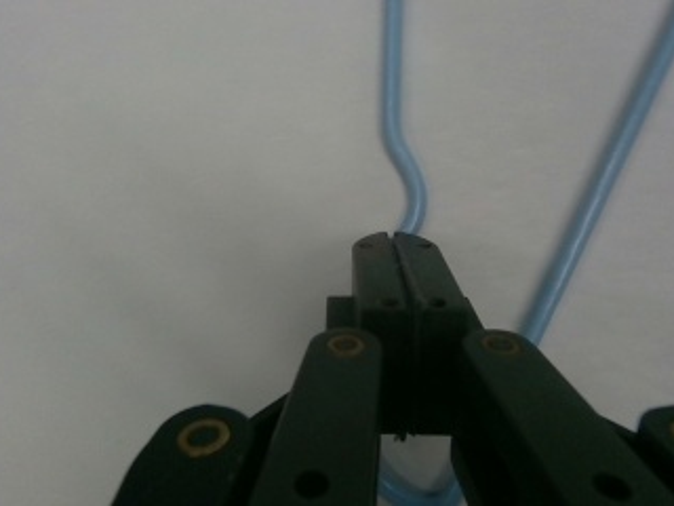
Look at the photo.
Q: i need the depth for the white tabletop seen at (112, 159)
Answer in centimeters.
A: 13.2
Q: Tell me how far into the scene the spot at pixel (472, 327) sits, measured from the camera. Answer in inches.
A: 2.9
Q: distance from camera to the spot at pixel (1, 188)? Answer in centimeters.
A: 13.9
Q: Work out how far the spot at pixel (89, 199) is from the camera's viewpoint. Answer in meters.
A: 0.133
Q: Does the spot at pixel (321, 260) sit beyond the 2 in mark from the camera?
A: yes
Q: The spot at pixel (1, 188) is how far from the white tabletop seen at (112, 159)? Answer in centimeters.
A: 3.8
